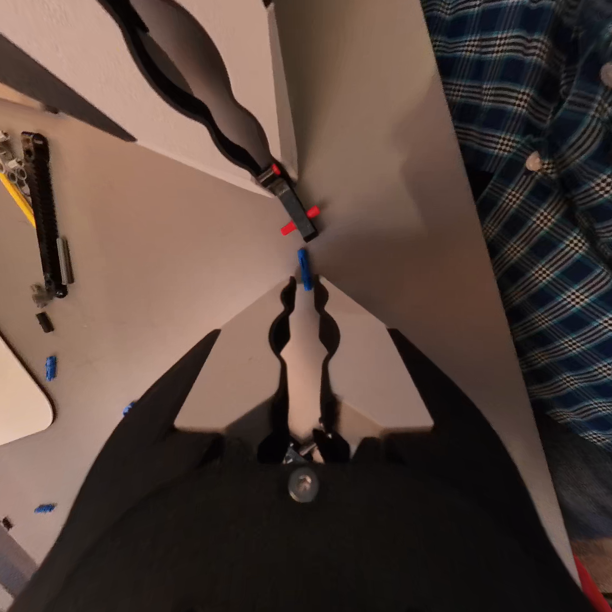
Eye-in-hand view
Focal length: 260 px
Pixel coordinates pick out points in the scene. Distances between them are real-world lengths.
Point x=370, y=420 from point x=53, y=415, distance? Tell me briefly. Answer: Point x=370, y=420 and point x=53, y=415 are 0.307 meters apart.
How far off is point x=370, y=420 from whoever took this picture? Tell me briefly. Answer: The camera depth at point x=370, y=420 is 0.064 meters.
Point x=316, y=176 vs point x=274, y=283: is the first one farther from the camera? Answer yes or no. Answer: no
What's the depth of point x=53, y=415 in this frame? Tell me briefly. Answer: The range from the camera to point x=53, y=415 is 0.233 meters.
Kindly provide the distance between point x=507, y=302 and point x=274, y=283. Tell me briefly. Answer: Going straight from point x=507, y=302 to point x=274, y=283 covers 0.151 meters.
